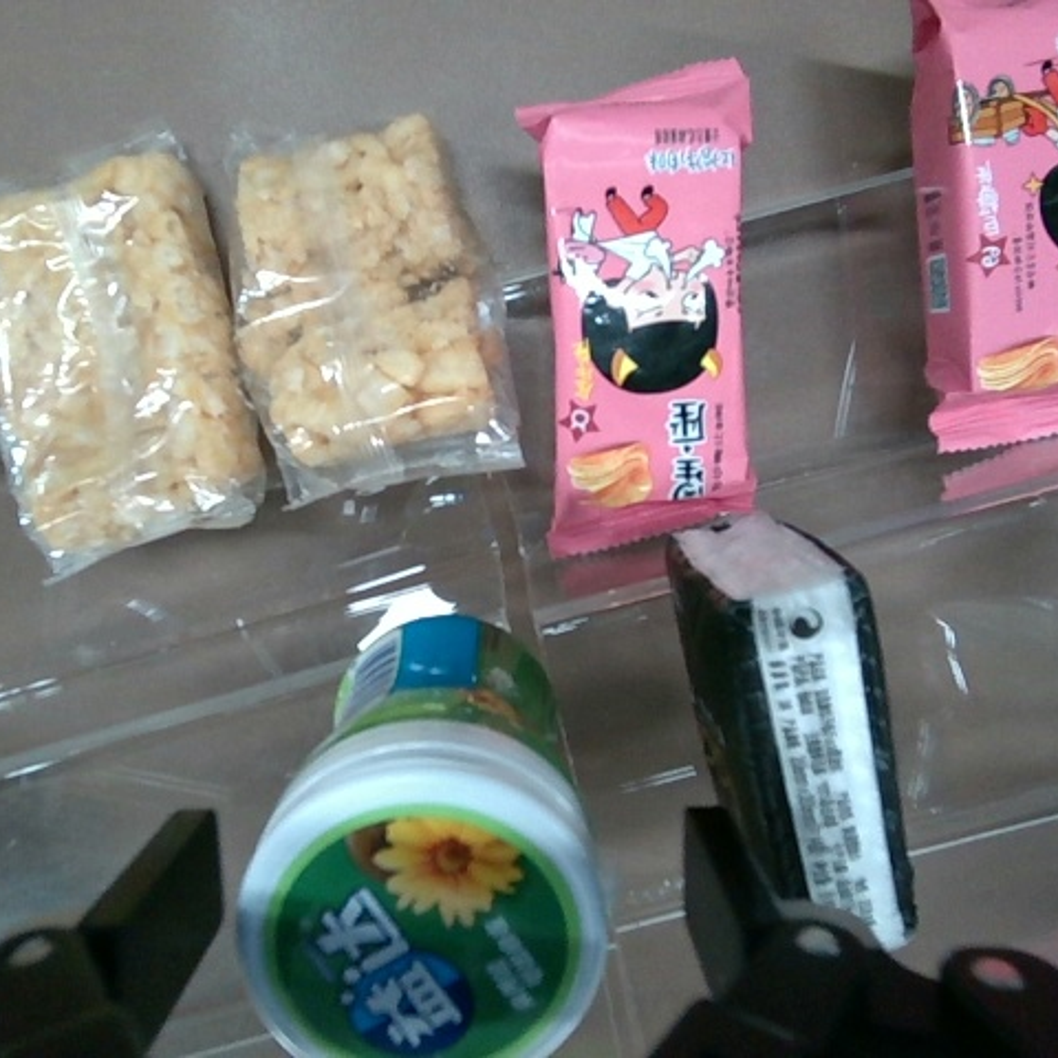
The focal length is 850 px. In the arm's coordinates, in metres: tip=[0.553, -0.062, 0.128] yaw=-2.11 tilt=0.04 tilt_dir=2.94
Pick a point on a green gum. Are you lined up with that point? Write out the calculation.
Green gum: at (426, 893)
Spot straight below the gripper: (459, 821)
Gap right in the image ≈ -0.002 m
Gap up in the image ≈ 0.008 m, ignoring height (the point only appears below the landing spot because of the viewpoint)
Image right, in the arm's axes = (cos(yaw), sin(yaw)) = (cos(-2.11), sin(-2.11)) = (-0.513, -0.858)
Image up, in the arm's axes = (-sin(yaw), cos(yaw)) = (0.858, -0.513)
Move = gap right × image right + gap up × image up = -0.002 × (-0.513, -0.858) + 0.008 × (0.858, -0.513) = (0.008, -0.002) m
Target = tip + move = (0.553, -0.062) + (0.008, -0.002) = (0.561, -0.064) m
Length of the move = √(0.008² + (-0.002)²) = 0.008 m
Lined up (within 0.02 m)? 0.008 < 0.02, so yes
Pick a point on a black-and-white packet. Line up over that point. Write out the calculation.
Black-and-white packet: at (801, 730)
Spot straight below the gripper: (459, 821)
Gap right in the image ≈ 0.060 m
Gap up in the image ≈ 0.018 m
Image right, in the arm's axes = (cos(yaw), sin(yaw)) = (cos(-2.11), sin(-2.11)) = (-0.513, -0.858)
Image up, in the arm's axes = (-sin(yaw), cos(yaw)) = (0.858, -0.513)
Move = gap right × image right + gap up × image up = 0.060 × (-0.513, -0.858) + 0.018 × (0.858, -0.513) = (-0.015, -0.061) m
Target = tip + move = (0.553, -0.062) + (-0.015, -0.061) = (0.538, -0.123) m
Length of the move = √((-0.015)² + (-0.061)²) = 0.063 m
Lined up to begin with (within 0.02 m)? 0.063 ≥ 0.02, so no
